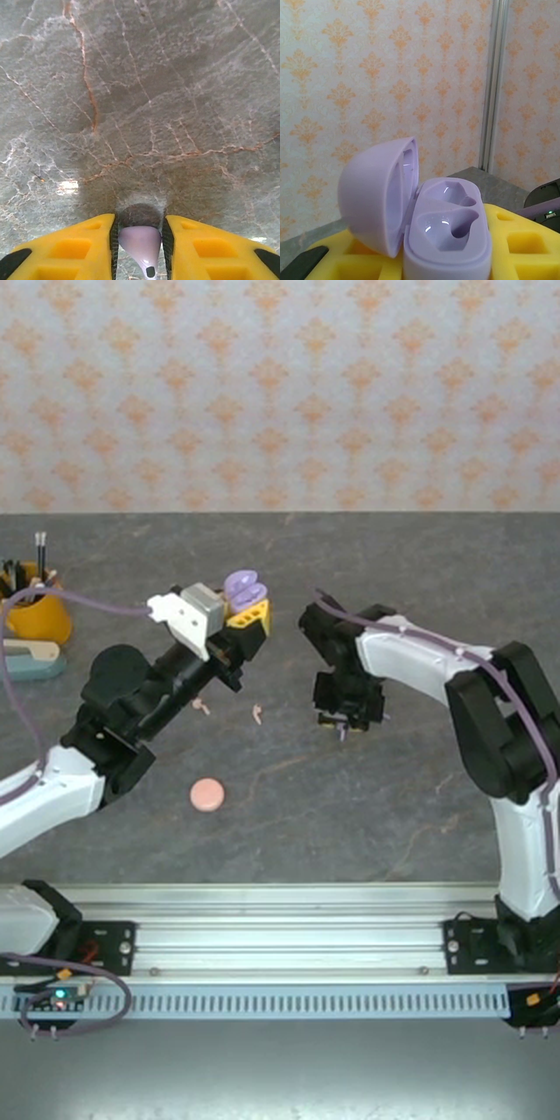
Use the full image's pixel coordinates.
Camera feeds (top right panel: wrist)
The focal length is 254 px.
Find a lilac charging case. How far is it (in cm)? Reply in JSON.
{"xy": [446, 228], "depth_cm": 6.6}
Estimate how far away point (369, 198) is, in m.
0.05
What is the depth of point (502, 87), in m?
0.83
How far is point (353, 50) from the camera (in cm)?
51.8
